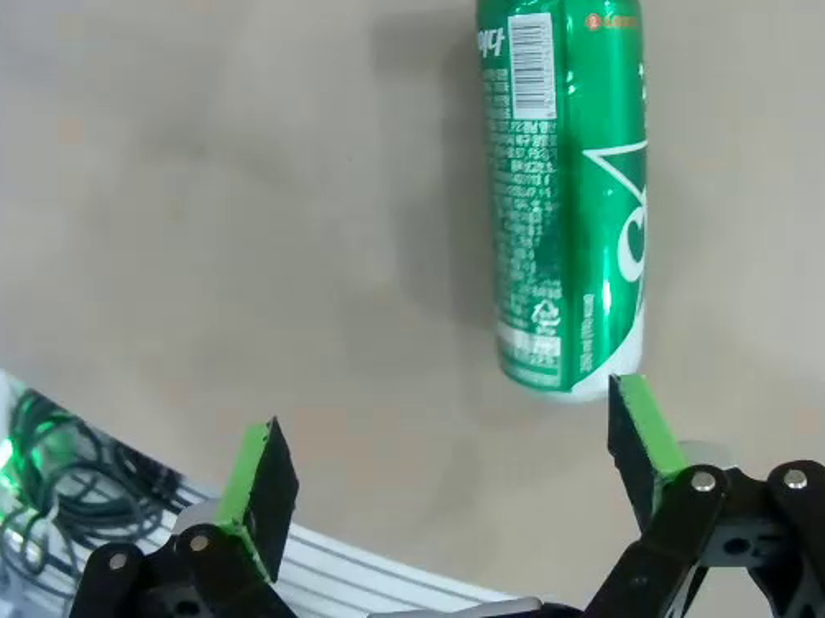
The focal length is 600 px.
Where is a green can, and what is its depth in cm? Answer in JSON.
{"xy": [559, 38], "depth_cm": 16.3}
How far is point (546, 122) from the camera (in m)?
0.170
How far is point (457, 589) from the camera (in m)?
0.456
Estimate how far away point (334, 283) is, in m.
0.235
